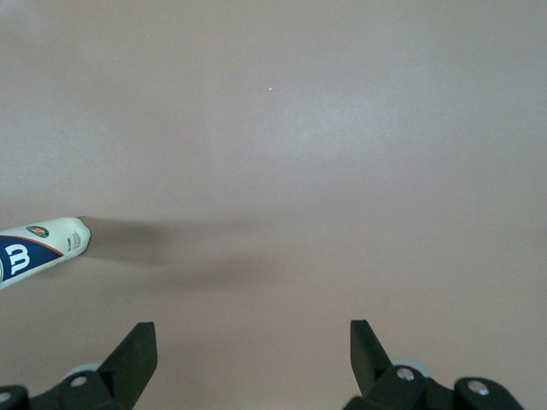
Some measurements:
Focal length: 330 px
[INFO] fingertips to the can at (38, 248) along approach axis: 11.8 in
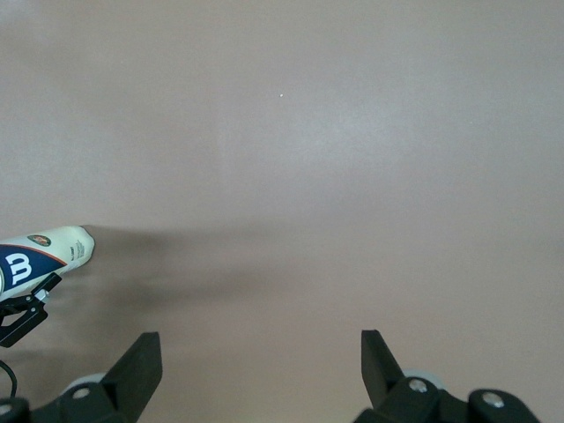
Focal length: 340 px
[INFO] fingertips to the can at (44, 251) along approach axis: 12.0 in
